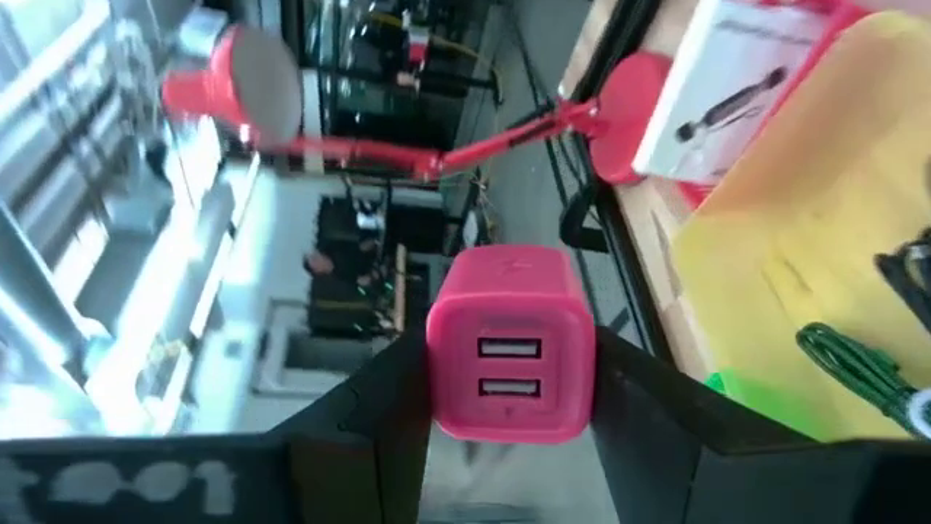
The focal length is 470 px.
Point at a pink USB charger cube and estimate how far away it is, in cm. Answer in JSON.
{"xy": [509, 366], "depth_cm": 9.1}
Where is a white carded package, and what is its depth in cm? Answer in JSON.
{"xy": [742, 88], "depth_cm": 31.3}
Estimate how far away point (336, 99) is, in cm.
491.5
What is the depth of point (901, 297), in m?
0.245
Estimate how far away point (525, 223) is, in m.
3.585
